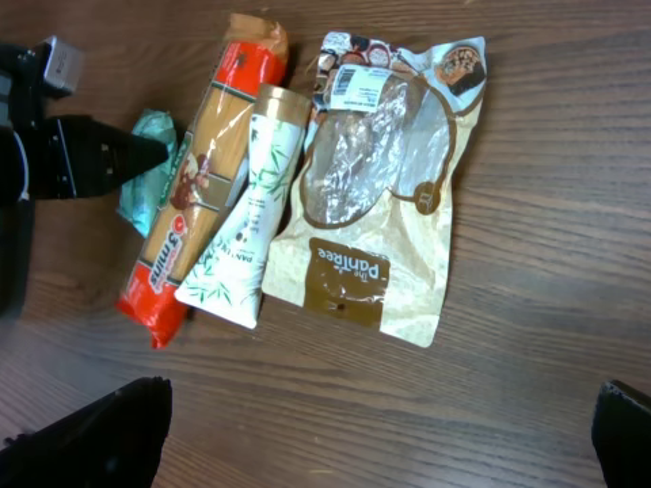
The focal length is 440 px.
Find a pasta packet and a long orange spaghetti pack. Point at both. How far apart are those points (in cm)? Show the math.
Pasta packet: at (360, 250), depth ≈ 34.3 cm
Long orange spaghetti pack: at (200, 195), depth ≈ 35.9 cm
Difference across the image ≈ 13.9 cm
Depth difference = 35.9 - 34.3 = 1.6 cm
Distance = √(difference across the image² + depth difference²) = √(13.9² + 1.6²) = 14.0 cm
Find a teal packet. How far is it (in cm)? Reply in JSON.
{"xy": [143, 190], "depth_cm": 43.8}
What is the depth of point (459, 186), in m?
0.338
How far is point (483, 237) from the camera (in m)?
0.328
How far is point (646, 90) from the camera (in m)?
0.290
